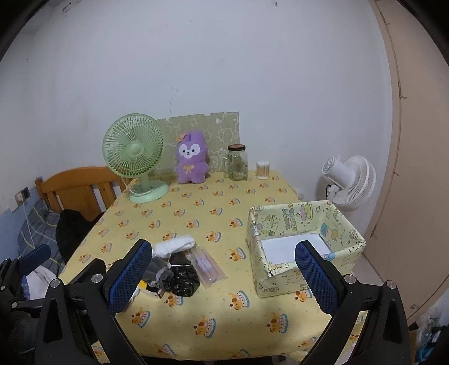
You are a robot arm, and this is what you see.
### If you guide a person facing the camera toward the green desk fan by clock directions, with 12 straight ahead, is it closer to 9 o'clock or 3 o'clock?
3 o'clock

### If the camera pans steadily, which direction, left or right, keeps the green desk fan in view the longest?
left

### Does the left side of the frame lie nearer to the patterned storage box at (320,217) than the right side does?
no

